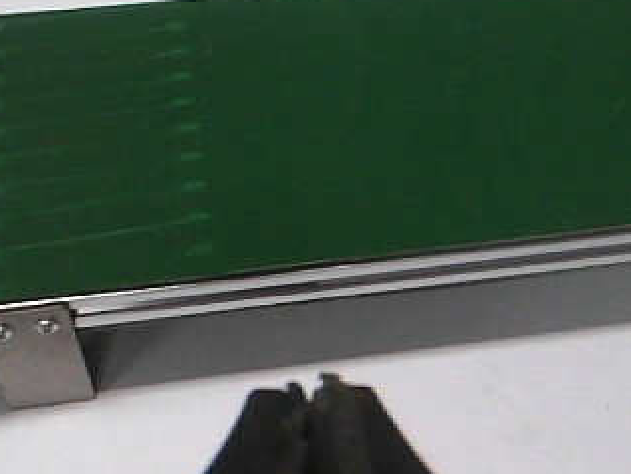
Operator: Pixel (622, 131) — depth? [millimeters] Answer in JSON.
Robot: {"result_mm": 392}
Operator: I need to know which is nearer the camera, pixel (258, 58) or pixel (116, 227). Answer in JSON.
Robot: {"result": "pixel (116, 227)"}
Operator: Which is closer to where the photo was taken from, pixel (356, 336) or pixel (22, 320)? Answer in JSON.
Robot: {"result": "pixel (22, 320)"}
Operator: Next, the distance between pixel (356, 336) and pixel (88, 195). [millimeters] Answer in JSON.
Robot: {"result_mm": 128}
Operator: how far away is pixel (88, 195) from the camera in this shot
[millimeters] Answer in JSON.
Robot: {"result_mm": 367}
